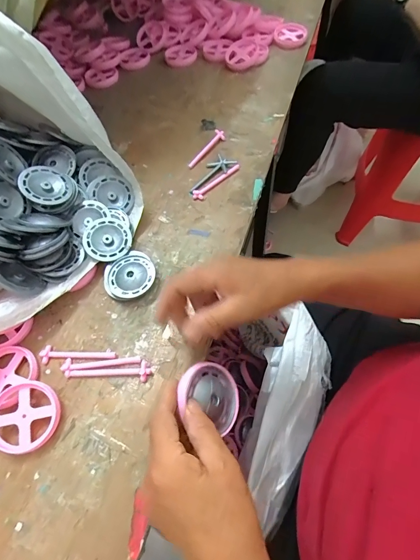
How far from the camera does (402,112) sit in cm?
82.5

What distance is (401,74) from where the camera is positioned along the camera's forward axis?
796 mm

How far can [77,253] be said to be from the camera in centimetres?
38.2

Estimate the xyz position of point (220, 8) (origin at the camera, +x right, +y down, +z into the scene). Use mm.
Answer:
(21, -570, 676)

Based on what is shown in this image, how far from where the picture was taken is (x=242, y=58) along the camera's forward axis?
0.60m

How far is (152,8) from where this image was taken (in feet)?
2.52

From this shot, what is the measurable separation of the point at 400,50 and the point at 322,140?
0.25 meters

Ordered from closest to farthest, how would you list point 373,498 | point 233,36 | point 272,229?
point 373,498, point 233,36, point 272,229

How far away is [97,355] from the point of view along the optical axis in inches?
13.32

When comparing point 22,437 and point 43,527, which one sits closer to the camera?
point 43,527

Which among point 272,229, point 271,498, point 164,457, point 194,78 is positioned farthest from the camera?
point 272,229

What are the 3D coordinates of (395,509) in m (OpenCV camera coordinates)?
(0.135, 0.167, 0.228)

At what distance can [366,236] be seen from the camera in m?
1.23

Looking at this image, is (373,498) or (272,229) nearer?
(373,498)

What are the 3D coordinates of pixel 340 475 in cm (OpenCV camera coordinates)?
(11.3, 17.0, 27.3)

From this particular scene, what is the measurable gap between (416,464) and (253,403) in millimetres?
403

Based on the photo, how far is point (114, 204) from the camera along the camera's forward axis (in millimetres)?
430

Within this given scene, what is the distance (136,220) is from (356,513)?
1.268 feet

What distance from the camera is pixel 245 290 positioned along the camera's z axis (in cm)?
27.0

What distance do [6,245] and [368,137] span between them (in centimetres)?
141.9

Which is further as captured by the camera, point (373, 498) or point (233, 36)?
point (233, 36)

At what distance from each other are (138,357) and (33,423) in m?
0.12

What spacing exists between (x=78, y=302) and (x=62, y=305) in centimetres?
1.9
